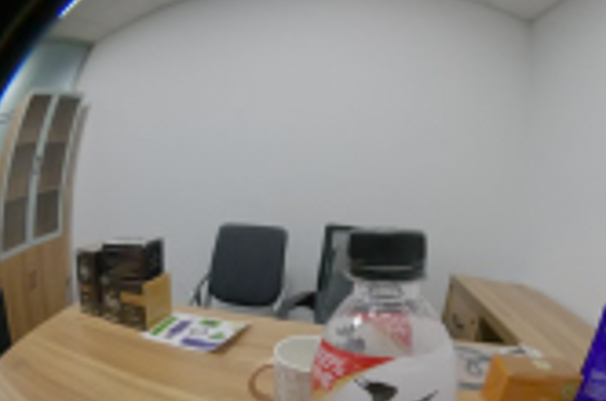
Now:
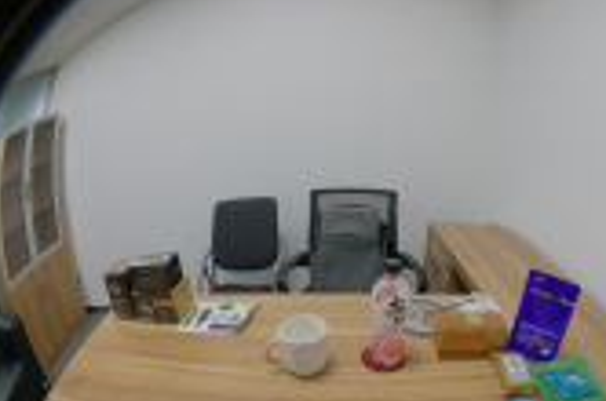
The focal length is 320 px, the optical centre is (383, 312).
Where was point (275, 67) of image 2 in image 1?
[305, 92]
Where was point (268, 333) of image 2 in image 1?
[257, 359]
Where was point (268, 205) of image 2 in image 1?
[276, 237]
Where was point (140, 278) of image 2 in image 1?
[112, 262]
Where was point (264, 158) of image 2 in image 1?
[280, 187]
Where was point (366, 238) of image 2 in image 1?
hidden
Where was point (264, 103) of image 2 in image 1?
[289, 128]
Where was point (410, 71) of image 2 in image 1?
[442, 114]
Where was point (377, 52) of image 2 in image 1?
[411, 91]
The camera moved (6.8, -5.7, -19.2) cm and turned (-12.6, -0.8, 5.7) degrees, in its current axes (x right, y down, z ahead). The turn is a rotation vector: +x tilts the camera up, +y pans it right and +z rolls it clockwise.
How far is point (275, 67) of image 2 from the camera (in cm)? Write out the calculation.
In image 1: (305, 92)
Lens distortion: too large to triangulate
Depth: about 130.4 cm
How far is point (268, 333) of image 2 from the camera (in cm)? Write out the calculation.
In image 1: (257, 359)
Lens distortion: too large to triangulate
Depth: about 69.3 cm
